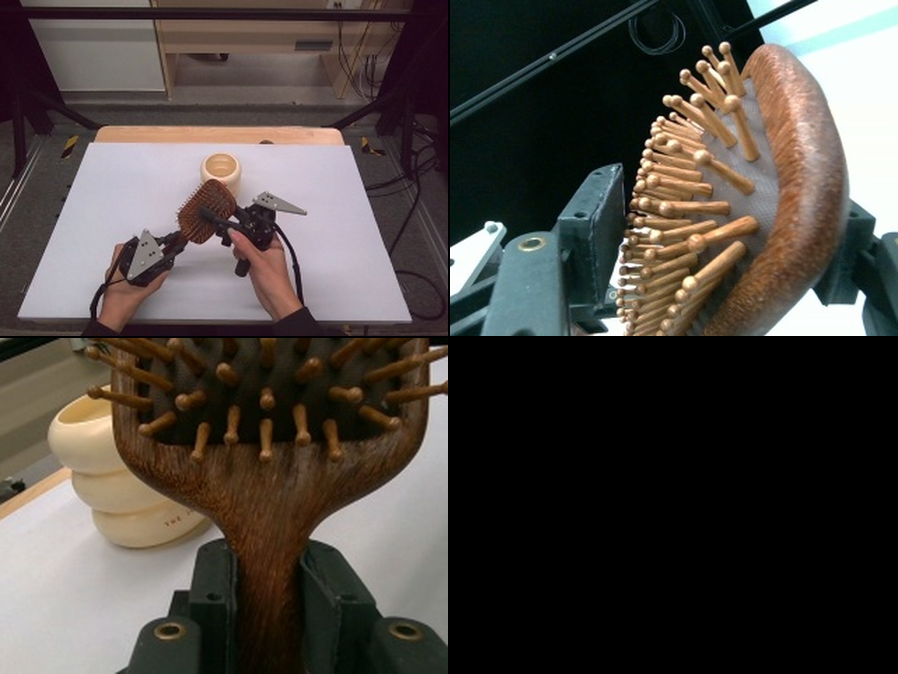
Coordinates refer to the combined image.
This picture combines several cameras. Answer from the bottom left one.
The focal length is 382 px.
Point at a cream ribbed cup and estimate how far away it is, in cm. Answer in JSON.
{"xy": [118, 491], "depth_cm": 25.1}
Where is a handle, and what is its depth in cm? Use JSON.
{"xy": [264, 629], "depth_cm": 8.6}
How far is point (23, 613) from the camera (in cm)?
27.0
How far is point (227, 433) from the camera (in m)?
0.081
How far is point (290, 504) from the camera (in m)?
0.087
